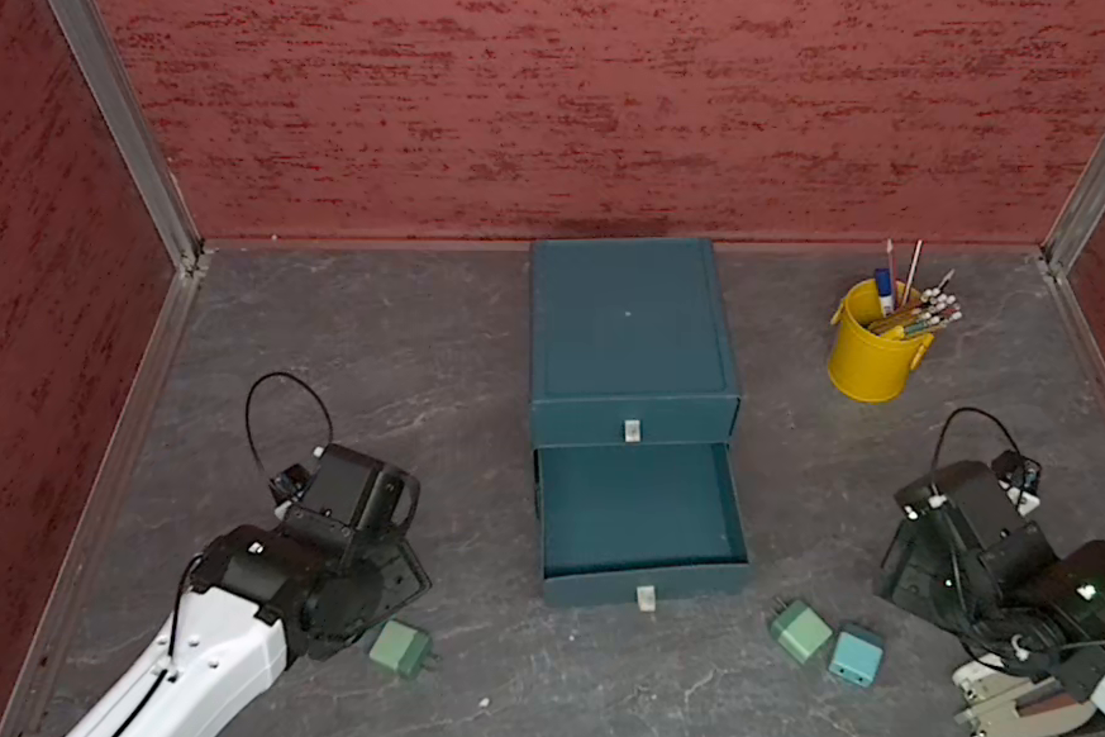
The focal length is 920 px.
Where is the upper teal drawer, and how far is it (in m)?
(581, 419), 0.828 m
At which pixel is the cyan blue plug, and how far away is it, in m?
(857, 659), 0.867 m
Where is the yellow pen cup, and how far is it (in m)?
(870, 366), 1.039 m
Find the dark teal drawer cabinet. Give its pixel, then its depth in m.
(643, 428), 0.831 m
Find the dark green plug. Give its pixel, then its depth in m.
(399, 646), 0.868 m
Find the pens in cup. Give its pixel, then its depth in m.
(919, 308), 0.951 m
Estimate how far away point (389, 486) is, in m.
0.66
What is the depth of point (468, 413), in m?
1.08
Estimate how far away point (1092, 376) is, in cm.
115.8
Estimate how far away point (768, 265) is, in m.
1.23
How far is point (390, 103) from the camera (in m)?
1.09
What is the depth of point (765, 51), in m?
1.04
